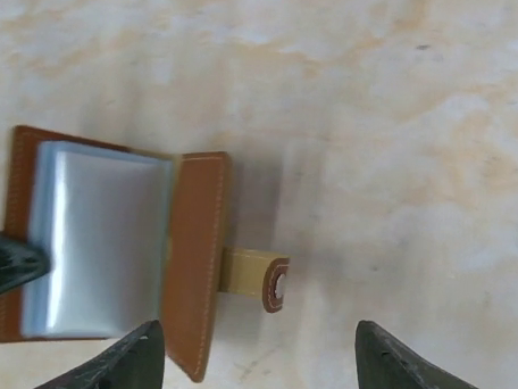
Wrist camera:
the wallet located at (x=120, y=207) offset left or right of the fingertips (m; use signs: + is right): -0.073
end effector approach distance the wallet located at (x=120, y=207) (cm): 10.1
